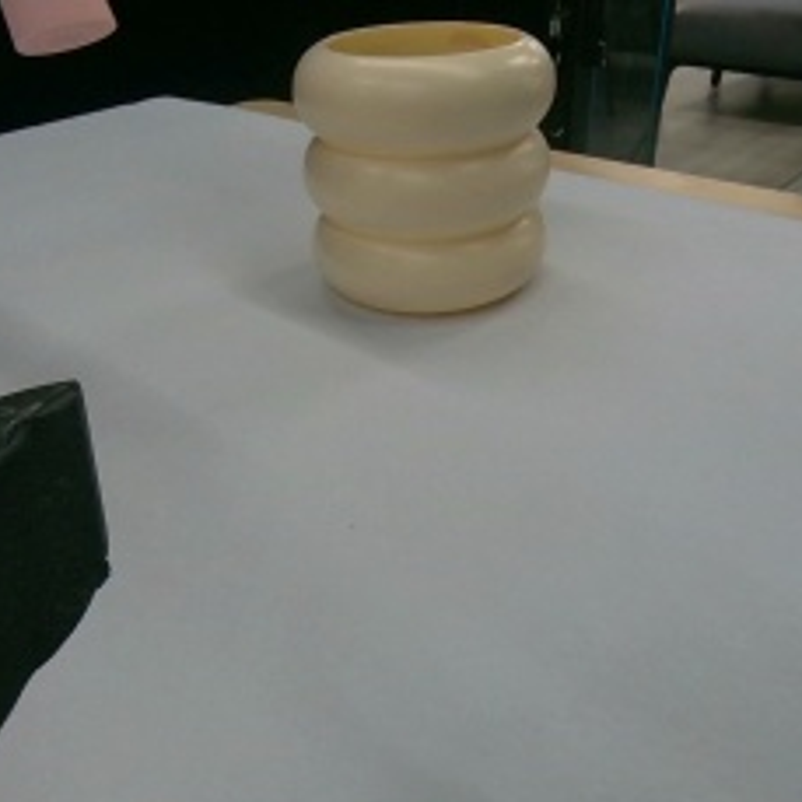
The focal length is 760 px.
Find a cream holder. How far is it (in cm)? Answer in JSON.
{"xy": [422, 96], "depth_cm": 26.5}
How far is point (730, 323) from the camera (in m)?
0.305
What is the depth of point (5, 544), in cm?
7.1
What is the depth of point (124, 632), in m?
0.189
